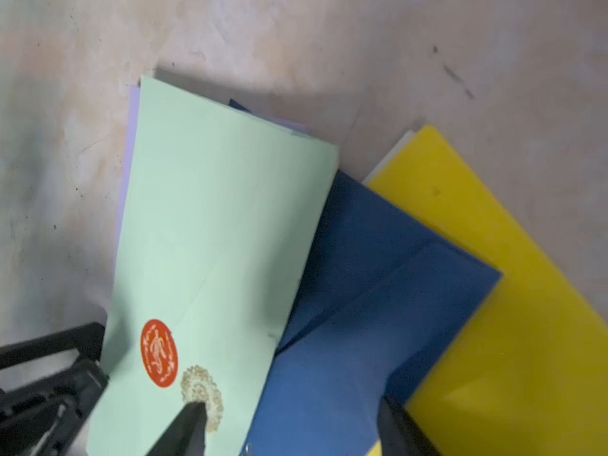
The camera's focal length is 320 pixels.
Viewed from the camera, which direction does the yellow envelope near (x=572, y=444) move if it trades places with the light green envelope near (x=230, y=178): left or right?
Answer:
left
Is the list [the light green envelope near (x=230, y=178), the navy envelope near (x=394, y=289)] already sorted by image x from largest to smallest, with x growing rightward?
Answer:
no
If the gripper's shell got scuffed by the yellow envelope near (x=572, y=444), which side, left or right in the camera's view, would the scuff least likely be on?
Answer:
left
